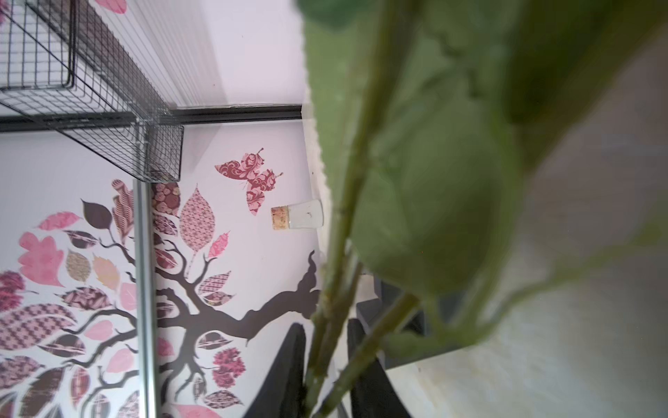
Looking at pixel (121, 72) and pixel (436, 401), the camera sits closer to pixel (436, 401).
Judging by eye, pixel (273, 74) is 57.3 cm from the camera.
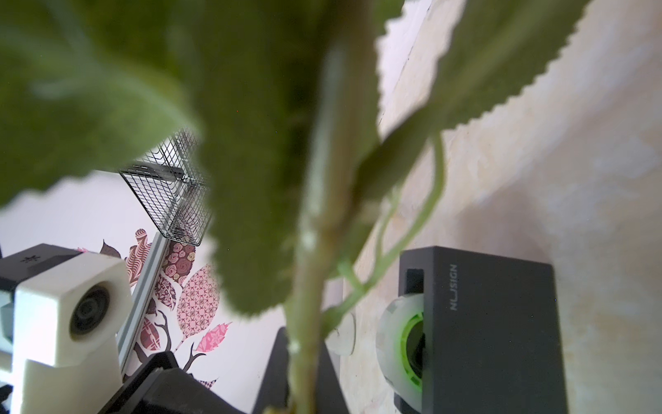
Looking at pixel (576, 344) and pixel (145, 324), the camera sits closer to pixel (576, 344).
Judging by eye, pixel (560, 406) is 13.9 cm from the camera.
